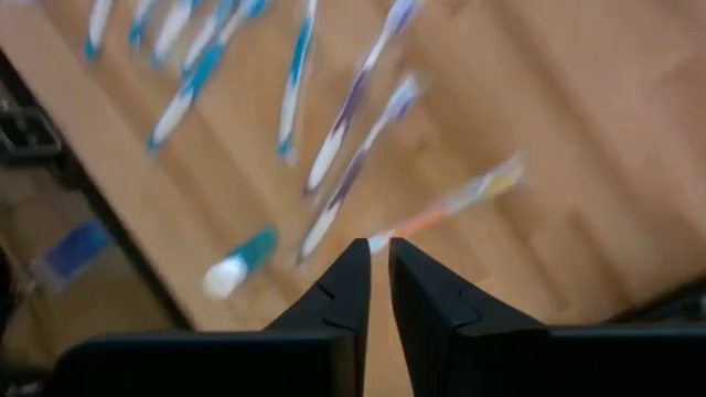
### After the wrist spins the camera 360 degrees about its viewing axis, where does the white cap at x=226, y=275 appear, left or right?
left

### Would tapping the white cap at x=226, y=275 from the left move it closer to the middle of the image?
yes

